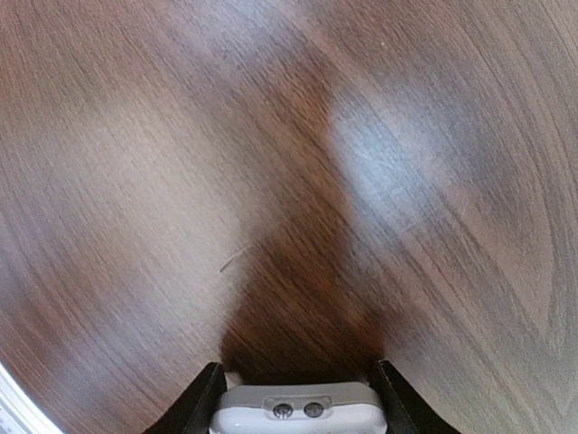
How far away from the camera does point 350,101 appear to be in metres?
0.075

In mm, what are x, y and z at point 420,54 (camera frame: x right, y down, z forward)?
(34, -43, 70)

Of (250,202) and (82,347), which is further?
(82,347)

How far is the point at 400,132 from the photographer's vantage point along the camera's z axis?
0.076 m

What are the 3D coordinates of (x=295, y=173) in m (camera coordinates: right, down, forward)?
(0.001, -0.011, 0.080)

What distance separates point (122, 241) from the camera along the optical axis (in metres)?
0.089

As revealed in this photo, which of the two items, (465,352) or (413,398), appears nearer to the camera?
(413,398)

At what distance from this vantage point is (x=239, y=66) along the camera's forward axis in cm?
7.5

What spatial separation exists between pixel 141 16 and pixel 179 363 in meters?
0.119

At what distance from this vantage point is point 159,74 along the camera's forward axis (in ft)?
0.251

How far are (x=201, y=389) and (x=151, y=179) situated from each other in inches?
2.45

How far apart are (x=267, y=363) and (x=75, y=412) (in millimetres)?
135

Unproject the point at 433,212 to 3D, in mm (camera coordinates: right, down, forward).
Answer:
(39, -1, 80)

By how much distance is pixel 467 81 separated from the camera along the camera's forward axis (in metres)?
0.071

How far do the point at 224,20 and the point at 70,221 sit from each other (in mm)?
85

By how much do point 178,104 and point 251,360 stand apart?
8.4 cm

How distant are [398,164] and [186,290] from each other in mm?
74

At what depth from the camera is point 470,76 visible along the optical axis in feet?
0.230

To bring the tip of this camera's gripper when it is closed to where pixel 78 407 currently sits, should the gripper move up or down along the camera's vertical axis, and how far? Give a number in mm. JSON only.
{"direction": "down", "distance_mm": 52}

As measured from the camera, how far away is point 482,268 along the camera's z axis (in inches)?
3.25

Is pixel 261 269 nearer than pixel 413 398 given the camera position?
No

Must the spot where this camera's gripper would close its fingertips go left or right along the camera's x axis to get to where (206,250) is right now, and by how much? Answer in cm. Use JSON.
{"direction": "left", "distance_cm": 2.7}

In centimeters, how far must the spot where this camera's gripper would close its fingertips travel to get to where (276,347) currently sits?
1.3

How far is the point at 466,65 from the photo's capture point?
2.74 inches

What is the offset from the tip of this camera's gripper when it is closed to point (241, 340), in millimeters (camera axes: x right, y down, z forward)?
(-19, -14, 2)
